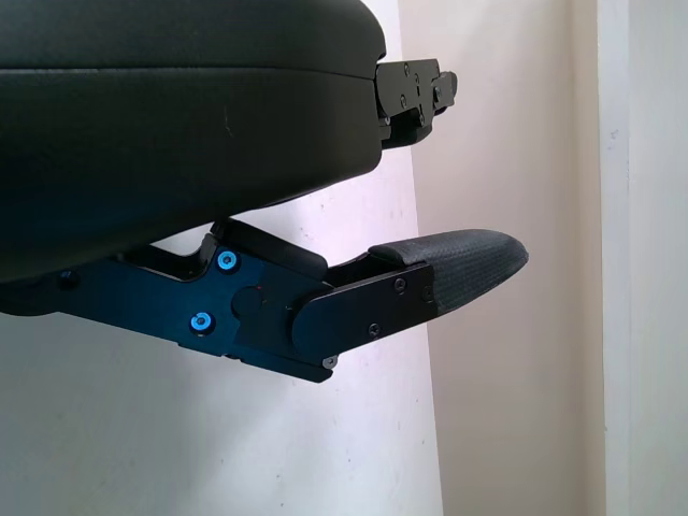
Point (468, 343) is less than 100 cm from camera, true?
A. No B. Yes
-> B
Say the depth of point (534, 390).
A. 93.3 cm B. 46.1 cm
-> B
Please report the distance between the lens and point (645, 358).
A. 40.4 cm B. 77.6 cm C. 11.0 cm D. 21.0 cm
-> A
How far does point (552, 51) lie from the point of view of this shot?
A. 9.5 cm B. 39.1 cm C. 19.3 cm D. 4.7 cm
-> B
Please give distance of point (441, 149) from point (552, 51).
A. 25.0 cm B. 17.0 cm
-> B
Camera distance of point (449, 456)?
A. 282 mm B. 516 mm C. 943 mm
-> B
